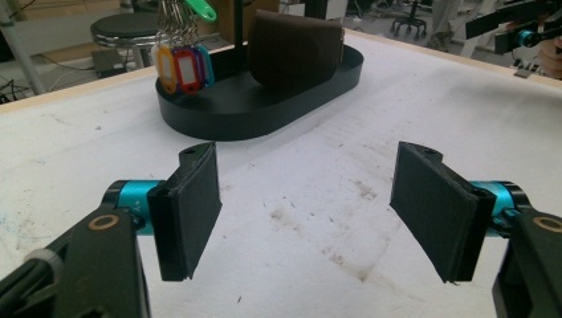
Question: Which has the lower depth value, the point at (282, 41) or the point at (61, 174)? Format: JSON
Answer: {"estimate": "point at (61, 174)"}

Question: The point at (32, 289) or the point at (36, 106): which one is farther away from the camera? Format: JSON
Answer: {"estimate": "point at (36, 106)"}

Question: Measure how far the point at (36, 121) and the point at (402, 37) are from each other. Measure in millimeters. Format: JSON
Answer: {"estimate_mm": 3226}

